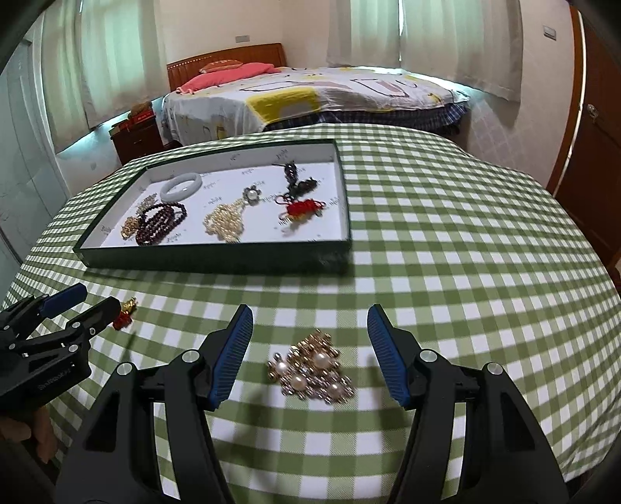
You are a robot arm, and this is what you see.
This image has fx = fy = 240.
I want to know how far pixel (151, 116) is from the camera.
Its depth is about 152 centimeters.
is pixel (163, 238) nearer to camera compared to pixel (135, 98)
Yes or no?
yes
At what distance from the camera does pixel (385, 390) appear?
Close to 12 centimeters.
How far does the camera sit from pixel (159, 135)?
167 centimeters, roughly.
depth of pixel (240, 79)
Somewhere near 165 centimeters.
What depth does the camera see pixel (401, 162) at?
That's 33 centimeters.
